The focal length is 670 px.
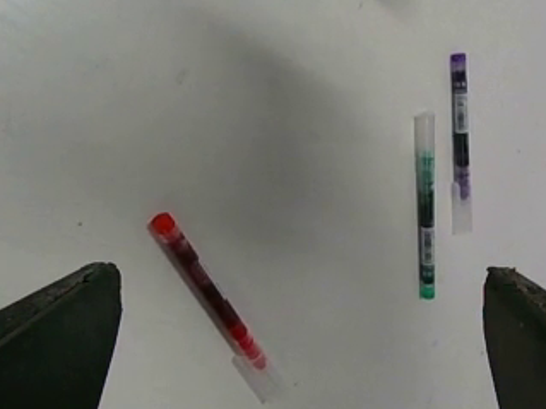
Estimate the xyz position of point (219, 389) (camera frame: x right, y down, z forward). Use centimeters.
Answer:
(-2.8, 9.7, 35.7)

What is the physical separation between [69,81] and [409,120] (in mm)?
251

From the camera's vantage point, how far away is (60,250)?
27.6cm

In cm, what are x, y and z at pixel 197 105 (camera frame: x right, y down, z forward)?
(-3.4, -4.6, 31.4)

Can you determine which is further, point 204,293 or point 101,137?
point 204,293

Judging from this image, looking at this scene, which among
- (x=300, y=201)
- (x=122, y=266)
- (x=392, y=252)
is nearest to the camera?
(x=122, y=266)

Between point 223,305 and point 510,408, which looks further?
point 223,305

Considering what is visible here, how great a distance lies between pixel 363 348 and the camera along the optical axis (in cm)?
45.3

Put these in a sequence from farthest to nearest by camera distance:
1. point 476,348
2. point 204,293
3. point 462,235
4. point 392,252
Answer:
point 476,348
point 462,235
point 392,252
point 204,293

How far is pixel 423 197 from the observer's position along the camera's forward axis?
0.472m

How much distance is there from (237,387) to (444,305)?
22.8cm

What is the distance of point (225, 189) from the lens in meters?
0.336

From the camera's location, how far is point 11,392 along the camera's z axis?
4.02 inches

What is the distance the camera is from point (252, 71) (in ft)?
1.101

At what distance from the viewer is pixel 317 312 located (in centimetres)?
40.8

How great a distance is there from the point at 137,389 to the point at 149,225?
0.255ft

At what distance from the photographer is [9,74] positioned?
24.9 cm

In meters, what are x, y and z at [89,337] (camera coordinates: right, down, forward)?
(-0.036, 0.026, 0.134)

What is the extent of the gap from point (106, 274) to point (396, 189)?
329mm

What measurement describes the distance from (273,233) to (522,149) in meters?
0.330

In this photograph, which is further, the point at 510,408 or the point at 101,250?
the point at 101,250

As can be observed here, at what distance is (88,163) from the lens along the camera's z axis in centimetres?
27.8

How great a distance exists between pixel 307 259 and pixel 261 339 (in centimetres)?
5.4
